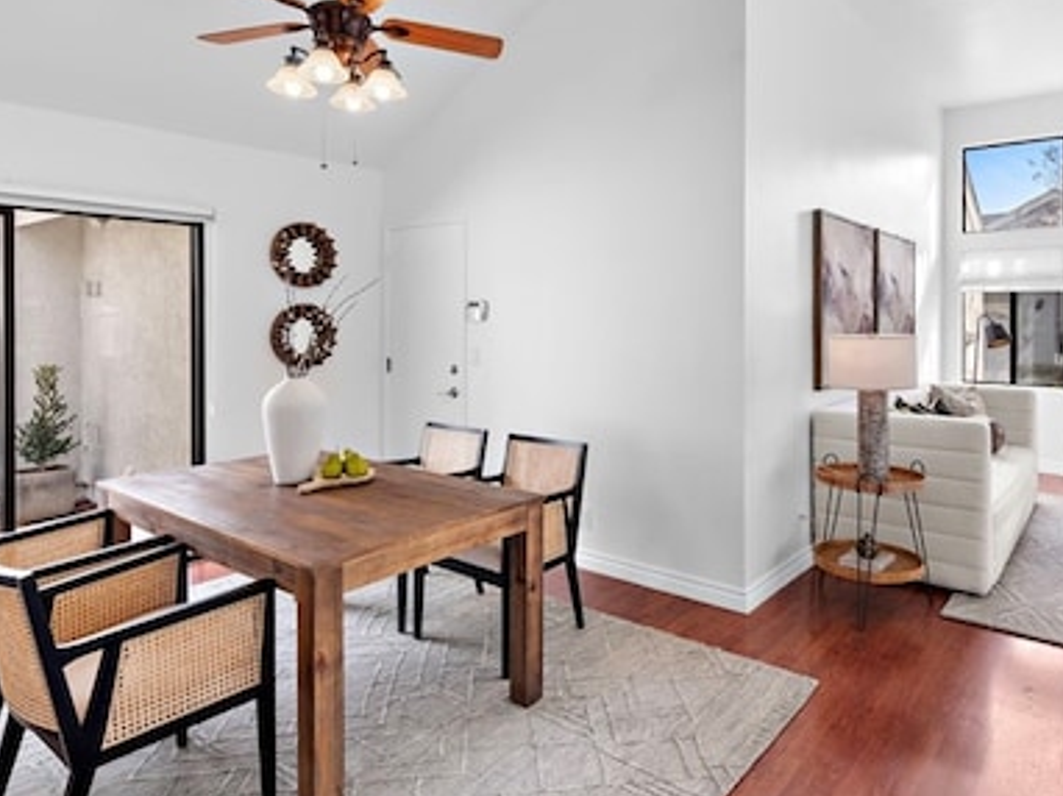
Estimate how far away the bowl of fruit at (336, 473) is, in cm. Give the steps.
Edges: (298, 484), (375, 472)
Real size: about 30.1 cm
Apparent size = sqrt((375 - 298)^2 + (484 - 472)^2) = 78 px
Focal length: about 720 px
Distance = focal length * real size / apparent size = 720 * 30.1 / 78 = 277.8 cm
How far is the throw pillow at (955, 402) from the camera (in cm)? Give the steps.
Edges: (932, 399), (984, 402)
Real size: about 33.1 cm
Apparent size = sqrt((984 - 932)^2 + (402 - 399)^2) = 52 px
Distance = focal length * real size / apparent size = 720 * 33.1 / 52 = 458.3 cm
